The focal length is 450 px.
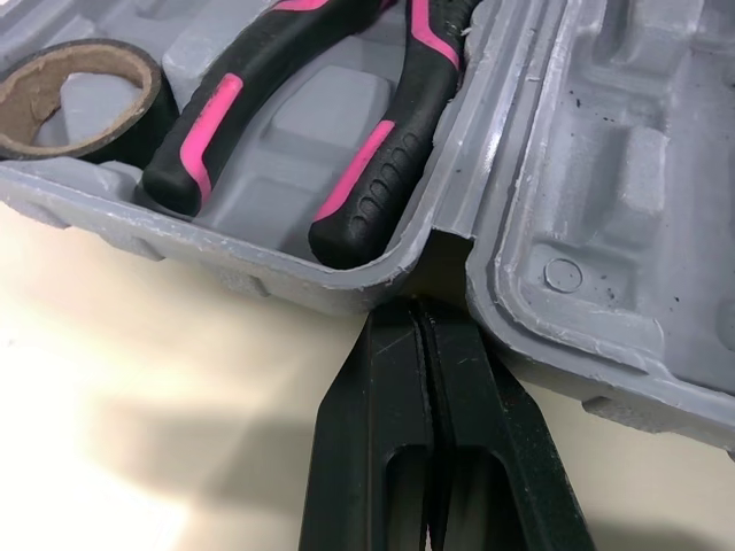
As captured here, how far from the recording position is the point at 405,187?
0.088 m

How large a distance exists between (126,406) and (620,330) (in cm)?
9.8

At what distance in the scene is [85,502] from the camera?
9.0cm

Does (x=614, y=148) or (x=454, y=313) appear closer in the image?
(x=454, y=313)

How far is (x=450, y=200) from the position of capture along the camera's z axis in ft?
0.267

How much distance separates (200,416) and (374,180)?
0.061m

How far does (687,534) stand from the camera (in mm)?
81

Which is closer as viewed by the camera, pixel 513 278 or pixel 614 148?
pixel 513 278

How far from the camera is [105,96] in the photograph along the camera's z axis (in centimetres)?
10.7

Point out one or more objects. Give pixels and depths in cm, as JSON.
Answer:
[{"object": "tape roll", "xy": [82, 99], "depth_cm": 10.7}, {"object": "pliers", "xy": [377, 186], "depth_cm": 8.5}]

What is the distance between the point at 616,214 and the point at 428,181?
0.151 feet

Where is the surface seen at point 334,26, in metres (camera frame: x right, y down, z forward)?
(-0.010, -0.066, 0.119)

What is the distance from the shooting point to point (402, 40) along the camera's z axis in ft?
0.408

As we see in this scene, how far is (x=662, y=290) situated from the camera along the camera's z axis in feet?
0.307

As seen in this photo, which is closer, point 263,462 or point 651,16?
point 263,462

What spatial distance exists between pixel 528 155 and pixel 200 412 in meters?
0.086

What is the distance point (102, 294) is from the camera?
0.108m

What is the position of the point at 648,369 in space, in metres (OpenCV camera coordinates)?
(0.041, 0.014, 0.068)
